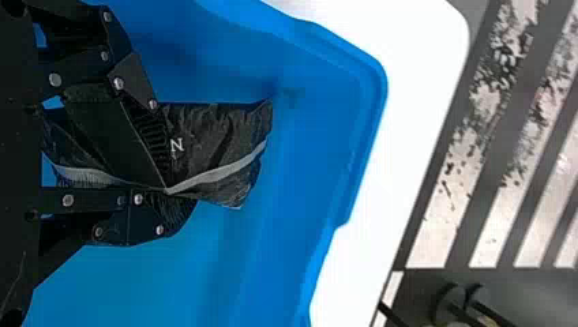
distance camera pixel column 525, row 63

Pixel column 525, row 63 sits about 179 cm away.

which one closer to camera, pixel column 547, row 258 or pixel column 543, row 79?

The closer one is pixel column 543, row 79.

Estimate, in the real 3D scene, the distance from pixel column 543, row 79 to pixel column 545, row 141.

52 cm or so.

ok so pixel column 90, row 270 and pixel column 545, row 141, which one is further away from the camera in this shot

Pixel column 545, row 141, by depth.

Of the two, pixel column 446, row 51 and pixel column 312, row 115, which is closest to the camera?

Closer: pixel column 312, row 115

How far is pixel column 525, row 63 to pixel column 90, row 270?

About 235 cm.

